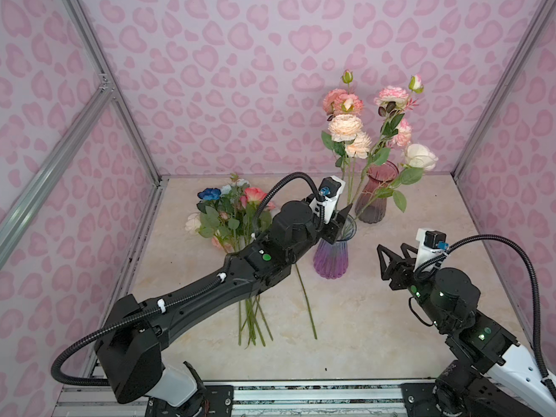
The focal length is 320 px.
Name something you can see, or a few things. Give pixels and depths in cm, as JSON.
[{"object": "aluminium base rail", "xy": [276, 403], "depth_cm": 76.2}, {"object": "red grey glass vase", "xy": [370, 208], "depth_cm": 104.0}]
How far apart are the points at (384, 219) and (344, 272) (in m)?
0.26
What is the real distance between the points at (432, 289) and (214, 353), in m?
0.58
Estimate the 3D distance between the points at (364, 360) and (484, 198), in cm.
71.8
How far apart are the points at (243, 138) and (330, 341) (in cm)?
72.6
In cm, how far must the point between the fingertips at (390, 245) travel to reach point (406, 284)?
10.7
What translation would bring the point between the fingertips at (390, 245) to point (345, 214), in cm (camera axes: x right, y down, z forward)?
-12.1, -7.6, -8.9
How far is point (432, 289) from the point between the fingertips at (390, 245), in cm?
17.8
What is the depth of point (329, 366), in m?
0.81
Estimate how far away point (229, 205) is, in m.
1.08
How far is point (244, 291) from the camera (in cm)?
52.6
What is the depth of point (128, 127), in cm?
106.0
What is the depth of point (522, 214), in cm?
94.3
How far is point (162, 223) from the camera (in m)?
1.10
